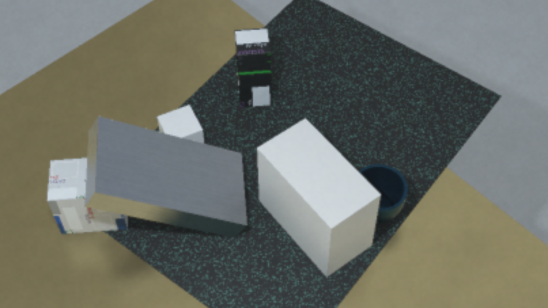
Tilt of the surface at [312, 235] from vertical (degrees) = 0
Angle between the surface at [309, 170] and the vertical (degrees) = 90
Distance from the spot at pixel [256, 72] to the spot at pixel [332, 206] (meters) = 0.245
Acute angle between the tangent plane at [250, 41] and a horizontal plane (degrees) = 0
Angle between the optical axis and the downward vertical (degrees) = 35
